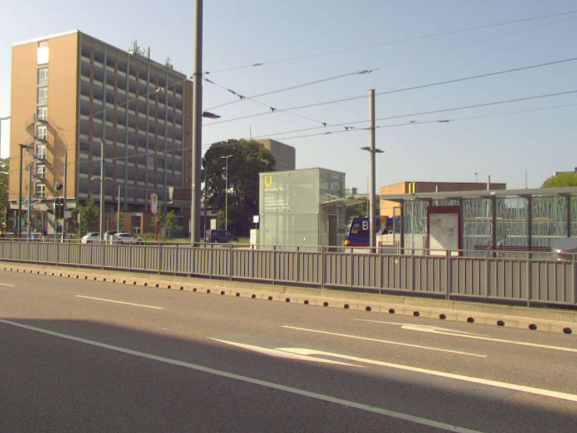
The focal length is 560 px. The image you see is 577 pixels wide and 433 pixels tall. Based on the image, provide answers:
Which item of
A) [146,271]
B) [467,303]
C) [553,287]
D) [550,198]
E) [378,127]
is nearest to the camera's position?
[553,287]

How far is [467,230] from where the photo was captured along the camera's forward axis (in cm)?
2152

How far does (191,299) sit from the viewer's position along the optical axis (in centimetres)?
1262

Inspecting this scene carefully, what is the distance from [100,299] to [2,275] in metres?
9.44

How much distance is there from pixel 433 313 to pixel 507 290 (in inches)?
51.5

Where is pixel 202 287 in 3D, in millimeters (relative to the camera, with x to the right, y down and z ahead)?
(-2237, 1802, 14306)

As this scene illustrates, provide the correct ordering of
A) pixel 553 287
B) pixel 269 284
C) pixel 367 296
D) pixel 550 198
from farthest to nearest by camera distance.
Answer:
pixel 550 198
pixel 269 284
pixel 367 296
pixel 553 287

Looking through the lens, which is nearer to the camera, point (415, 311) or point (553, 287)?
point (553, 287)

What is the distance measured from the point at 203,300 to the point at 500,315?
6.07 m

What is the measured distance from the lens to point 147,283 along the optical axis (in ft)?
50.9

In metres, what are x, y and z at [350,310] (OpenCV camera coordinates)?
(1.22, 1.82, 11.21)

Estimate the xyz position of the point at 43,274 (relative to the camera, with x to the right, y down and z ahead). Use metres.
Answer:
(-8.56, 1.98, 18.73)

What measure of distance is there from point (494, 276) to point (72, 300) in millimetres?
8422

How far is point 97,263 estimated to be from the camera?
1788 cm

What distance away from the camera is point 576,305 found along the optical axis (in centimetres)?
976

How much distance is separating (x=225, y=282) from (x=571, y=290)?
7.79m

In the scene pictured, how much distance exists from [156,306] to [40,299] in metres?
2.66

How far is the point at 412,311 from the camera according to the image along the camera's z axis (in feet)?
35.0

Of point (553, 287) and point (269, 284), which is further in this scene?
point (269, 284)

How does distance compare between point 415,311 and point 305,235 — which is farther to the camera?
point 305,235

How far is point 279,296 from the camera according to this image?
1269 centimetres

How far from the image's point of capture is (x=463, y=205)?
21.7 meters

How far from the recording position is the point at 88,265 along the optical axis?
59.4ft
